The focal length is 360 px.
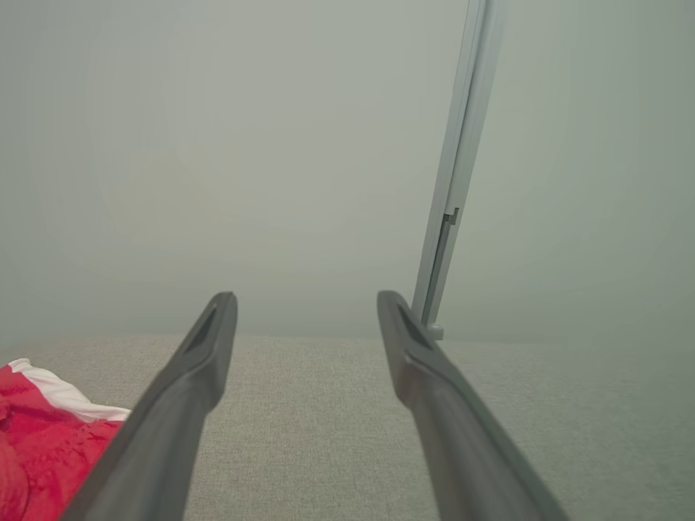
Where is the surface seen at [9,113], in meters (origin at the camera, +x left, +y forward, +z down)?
(0.562, 0.532, -0.247)

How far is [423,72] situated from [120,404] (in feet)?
2.144

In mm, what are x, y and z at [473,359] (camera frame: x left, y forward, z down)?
(-156, 451, 124)

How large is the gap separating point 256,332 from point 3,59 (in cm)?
63.5

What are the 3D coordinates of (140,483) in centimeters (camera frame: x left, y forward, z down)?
(3.3, 5.2, 3.6)

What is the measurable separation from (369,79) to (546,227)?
1.542 feet

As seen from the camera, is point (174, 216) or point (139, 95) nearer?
point (139, 95)

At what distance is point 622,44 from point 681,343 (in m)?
0.729

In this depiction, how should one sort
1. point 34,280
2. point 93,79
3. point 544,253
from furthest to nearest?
point 544,253, point 34,280, point 93,79

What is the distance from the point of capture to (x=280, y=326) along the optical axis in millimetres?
739

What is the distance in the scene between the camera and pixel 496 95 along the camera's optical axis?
0.671m

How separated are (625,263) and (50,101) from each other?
117.1 centimetres

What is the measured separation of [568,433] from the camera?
33.0cm

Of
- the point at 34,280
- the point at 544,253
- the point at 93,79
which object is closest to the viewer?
the point at 93,79

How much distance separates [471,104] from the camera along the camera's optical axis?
0.670 metres

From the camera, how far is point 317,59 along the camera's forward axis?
0.592 meters

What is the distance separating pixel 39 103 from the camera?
1.760 feet

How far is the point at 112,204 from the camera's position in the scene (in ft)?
1.991

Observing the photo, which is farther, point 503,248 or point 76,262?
point 503,248

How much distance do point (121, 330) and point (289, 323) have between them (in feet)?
1.130

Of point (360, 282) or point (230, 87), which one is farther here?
point (360, 282)

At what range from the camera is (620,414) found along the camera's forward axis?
14.38 inches

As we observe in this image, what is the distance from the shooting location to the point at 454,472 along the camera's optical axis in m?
0.060
